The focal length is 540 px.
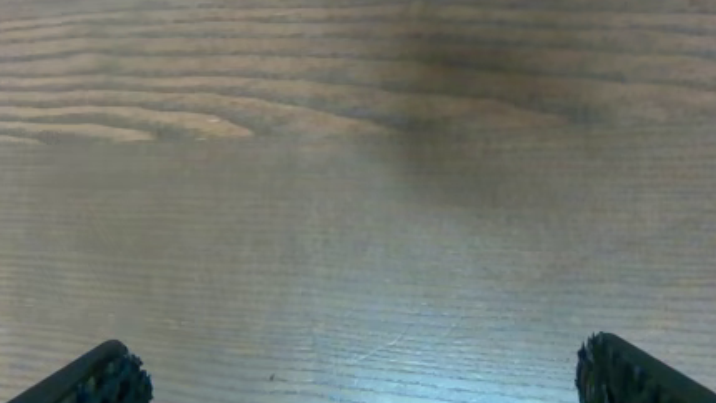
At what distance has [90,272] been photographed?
303mm

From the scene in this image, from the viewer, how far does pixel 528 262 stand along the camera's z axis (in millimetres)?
256

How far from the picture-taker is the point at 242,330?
0.282 m

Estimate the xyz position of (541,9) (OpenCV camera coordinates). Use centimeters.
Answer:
(9.2, -9.6, 26.6)

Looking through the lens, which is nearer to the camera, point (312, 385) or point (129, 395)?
point (129, 395)

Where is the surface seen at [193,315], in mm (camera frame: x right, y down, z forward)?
(-87, 60, 288)

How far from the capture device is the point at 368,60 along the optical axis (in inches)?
11.09

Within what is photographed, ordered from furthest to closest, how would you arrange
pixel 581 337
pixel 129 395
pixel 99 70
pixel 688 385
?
pixel 99 70, pixel 581 337, pixel 129 395, pixel 688 385

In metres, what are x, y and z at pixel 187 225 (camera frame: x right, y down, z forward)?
(-0.092, 0.013, 0.294)

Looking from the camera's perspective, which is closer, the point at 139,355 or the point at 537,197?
the point at 537,197

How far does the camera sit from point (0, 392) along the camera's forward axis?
12.13 inches

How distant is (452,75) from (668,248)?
129 millimetres

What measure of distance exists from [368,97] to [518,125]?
7.7cm

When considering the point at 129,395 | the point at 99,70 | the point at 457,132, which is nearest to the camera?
the point at 129,395

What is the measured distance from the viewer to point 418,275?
0.266m

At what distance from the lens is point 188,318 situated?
11.37 inches

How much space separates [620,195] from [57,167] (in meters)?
0.305

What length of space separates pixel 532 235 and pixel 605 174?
4.5cm

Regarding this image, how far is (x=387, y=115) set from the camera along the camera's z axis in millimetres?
277

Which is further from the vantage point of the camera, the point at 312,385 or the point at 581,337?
the point at 312,385

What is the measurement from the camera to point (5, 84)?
0.329 meters

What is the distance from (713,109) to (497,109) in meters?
0.097

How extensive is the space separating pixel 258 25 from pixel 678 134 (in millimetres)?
220
